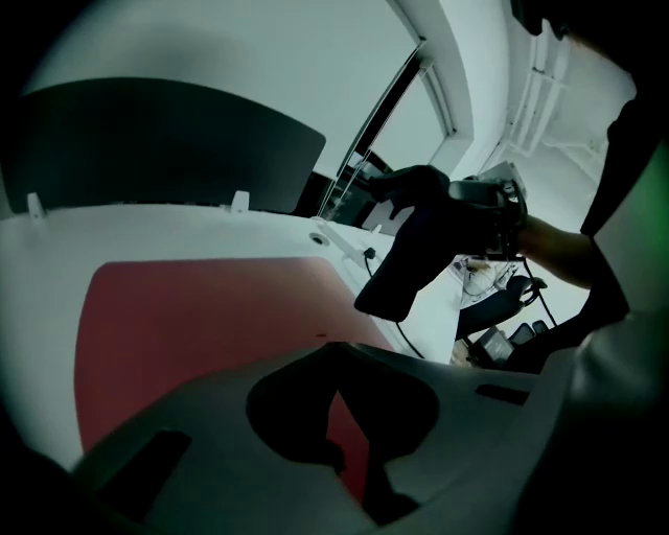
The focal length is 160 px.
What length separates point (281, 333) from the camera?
194 mm

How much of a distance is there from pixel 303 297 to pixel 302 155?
32.8cm

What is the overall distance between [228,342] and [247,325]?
3.2 centimetres

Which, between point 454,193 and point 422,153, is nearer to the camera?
point 454,193

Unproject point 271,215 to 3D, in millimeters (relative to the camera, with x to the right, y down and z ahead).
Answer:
(-178, -145, 414)

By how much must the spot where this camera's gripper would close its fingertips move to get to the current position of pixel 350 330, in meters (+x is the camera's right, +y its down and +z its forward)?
(0.019, 0.054, 0.145)

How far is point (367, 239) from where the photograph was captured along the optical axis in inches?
25.59

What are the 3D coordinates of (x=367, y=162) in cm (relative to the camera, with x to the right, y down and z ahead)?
(18.7, -60.5, 80.3)

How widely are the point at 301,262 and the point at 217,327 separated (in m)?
0.20

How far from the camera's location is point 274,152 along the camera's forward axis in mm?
288

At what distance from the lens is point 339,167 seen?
0.62 m

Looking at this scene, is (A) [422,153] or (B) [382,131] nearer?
(B) [382,131]

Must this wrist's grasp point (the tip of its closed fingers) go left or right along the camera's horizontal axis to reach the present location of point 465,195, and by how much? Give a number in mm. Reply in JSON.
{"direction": "right", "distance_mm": 125}

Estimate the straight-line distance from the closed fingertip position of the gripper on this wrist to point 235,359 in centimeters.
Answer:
13.0

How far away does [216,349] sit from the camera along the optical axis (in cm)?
13.8

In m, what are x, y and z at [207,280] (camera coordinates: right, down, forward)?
(-0.181, 0.019, 0.188)

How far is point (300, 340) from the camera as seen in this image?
7.89 inches

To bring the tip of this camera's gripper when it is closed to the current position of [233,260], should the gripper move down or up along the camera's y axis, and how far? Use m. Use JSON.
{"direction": "up", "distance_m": 0.064}

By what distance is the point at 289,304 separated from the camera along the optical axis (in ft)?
0.77

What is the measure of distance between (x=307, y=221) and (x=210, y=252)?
330mm

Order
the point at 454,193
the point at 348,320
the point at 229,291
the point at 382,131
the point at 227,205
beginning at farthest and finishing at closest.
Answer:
the point at 382,131, the point at 227,205, the point at 348,320, the point at 229,291, the point at 454,193

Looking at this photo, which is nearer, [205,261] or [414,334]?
[205,261]

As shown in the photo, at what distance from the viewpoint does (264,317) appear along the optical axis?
0.655 ft

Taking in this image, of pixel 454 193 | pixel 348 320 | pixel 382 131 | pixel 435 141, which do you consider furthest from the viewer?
pixel 435 141

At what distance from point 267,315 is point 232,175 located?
30.3 centimetres

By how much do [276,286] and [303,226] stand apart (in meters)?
0.27

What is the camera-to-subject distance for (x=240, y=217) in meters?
0.34
